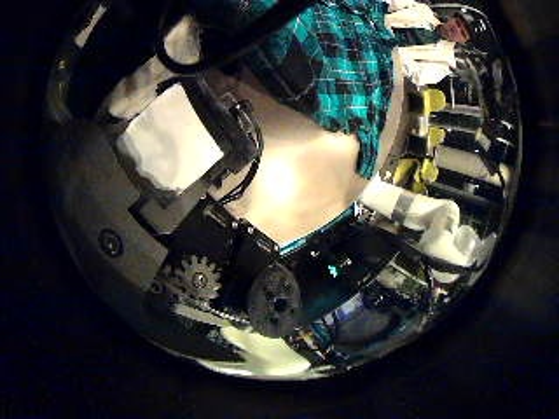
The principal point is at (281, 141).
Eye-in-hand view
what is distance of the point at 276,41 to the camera Its depth is about 13.7 centimetres.
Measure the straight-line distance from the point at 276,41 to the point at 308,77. approx 6.2 centimetres
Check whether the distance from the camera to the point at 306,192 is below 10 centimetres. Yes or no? No
